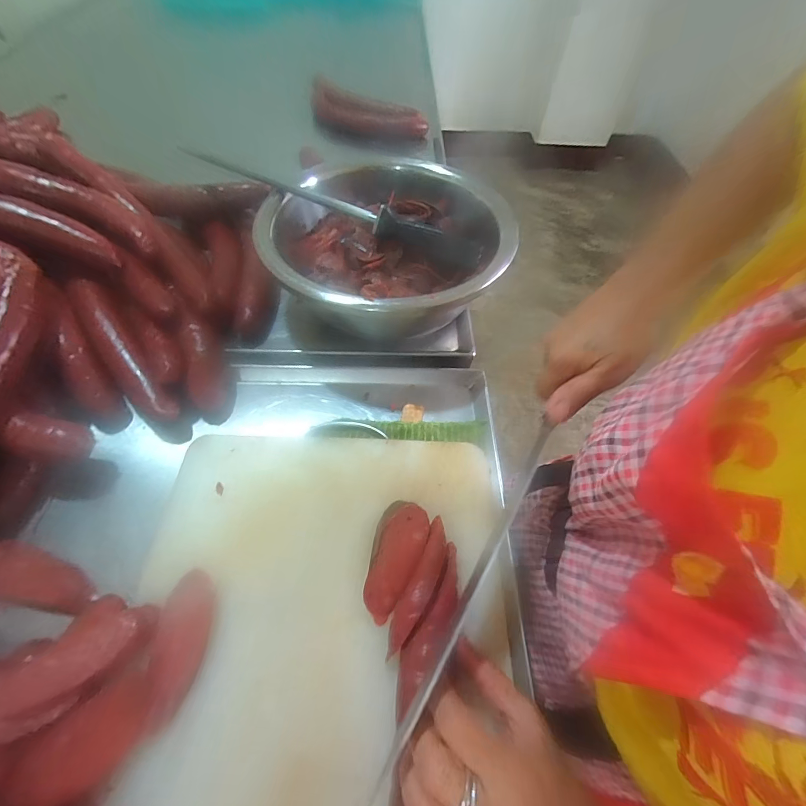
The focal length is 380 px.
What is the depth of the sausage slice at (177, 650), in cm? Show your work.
Edge pixels: (199, 570), (152, 732)
Real span ≈ 12.5 cm
Span in pixels = sqrt((199 - 152)^2 + (732 - 570)^2) = 169 px
Depth = focal length * real span / span in pixels = 380 * 12.5 / 169 = 28.1 cm
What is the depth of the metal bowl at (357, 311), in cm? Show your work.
Edge pixels: (251, 242), (519, 242)
Real span ≈ 33.1 cm
Span in pixels = 519 - 251 = 268 px
Depth = focal length * real span / span in pixels = 380 * 33.1 / 268 = 46.9 cm
